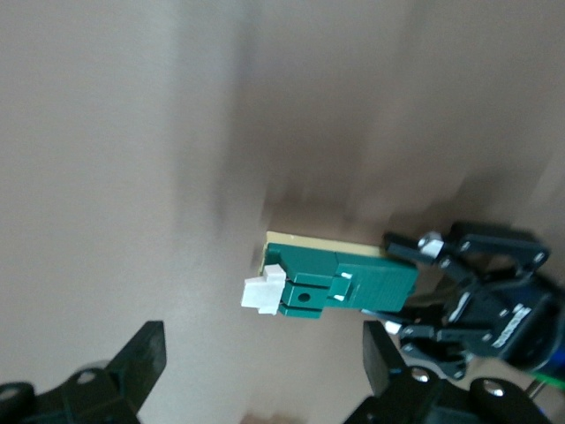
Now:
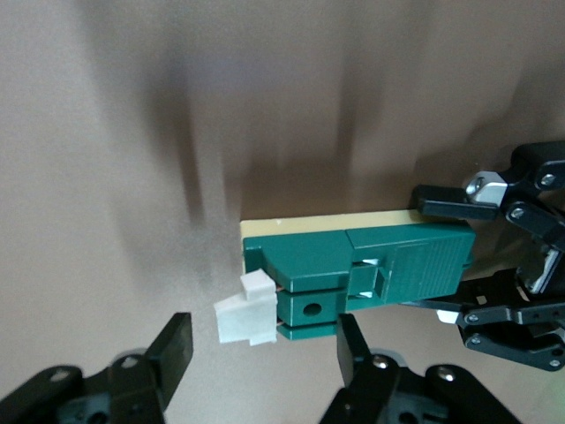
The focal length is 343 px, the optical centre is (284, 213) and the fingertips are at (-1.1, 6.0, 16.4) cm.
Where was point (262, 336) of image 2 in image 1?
[268, 308]
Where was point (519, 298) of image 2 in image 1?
[440, 323]
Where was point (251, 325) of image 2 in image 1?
[264, 298]
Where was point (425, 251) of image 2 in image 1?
[384, 276]
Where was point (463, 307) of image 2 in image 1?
[403, 322]
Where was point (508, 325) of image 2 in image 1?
[432, 343]
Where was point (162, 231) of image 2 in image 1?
[213, 227]
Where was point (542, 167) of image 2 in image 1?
[465, 236]
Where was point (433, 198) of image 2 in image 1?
[396, 242]
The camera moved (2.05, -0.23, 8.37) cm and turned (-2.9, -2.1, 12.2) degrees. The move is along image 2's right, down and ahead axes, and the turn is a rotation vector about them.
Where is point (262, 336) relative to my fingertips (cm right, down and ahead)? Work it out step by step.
In image 1: (268, 308)
Lens distortion: small
Corrected for the turn = (268, 308) rotated by (2.9, 2.1, -12.2) degrees = (299, 290)
Disparity in y = 290 − 336 = -46 px
Pixels from centre = 290 − 213 = 77 px
Depth = (focal length × move down − pixels from centre × move ahead) ÷ disparity = (343 × (-0.23) − 77 × 8.37) ÷ (-46) = (-78.89 − 644.49) ÷ (-46) = -723.38 ÷ (-46) = 15.7 cm
Right of the camera = (x − centre x) × depth ÷ focal length = (262 − 284) × 15.7 ÷ 343 = -1.0 cm
Down from the camera = (y − centre y) × depth ÷ focal length = (336 − 213) × 15.7 ÷ 343 = 5.6 cm
Offset = (right, down, depth) − fingertips = (-1.0, 5.6, 15.7) − (-1.1, 6.0, 16.4) = (0.1, -0.4, -0.7) cm
Between the fingers? yes
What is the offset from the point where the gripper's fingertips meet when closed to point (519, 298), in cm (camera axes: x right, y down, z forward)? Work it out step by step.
In image 1: (440, 323)
Lens distortion: small
Corrected for the turn = (440, 323) rotated by (2.9, 2.1, -12.2) degrees = (471, 269)
Disparity in x = 471 − 519 = -48 px
Pixels from centre = 471 − 284 = 187 px
Depth = (focal length × move right − pixels from centre × move ahead) ÷ disparity = (343 × 2.05 − 187 × 8.37) ÷ (-48) = (703.15 − 1565.19) ÷ (-48) = -862.04 ÷ (-48) = 18.0 cm
Right of the camera ≈ 12.5 cm
Down from the camera ≈ 4.5 cm
Offset = (right, down, depth) − fingertips = (12.5, 4.5, 18.0) − (-1.1, 6.0, 16.4) = (13.6, -1.5, 1.6) cm
Between the fingers? no
